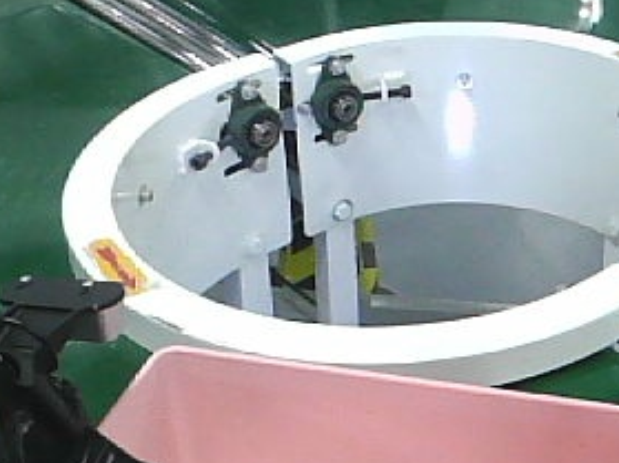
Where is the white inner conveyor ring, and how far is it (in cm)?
(409, 200), 135.0 cm
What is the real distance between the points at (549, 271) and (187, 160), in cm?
126.4
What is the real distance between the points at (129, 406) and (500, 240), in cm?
174.4
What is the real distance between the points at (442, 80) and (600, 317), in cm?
54.4
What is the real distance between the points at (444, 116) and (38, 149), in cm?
45.5
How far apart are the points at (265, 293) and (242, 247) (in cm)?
7.7
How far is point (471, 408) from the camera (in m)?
0.628
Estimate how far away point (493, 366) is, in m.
0.758
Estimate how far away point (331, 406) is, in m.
0.647
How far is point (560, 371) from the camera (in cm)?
78.3
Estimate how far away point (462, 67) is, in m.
1.282
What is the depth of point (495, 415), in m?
0.627
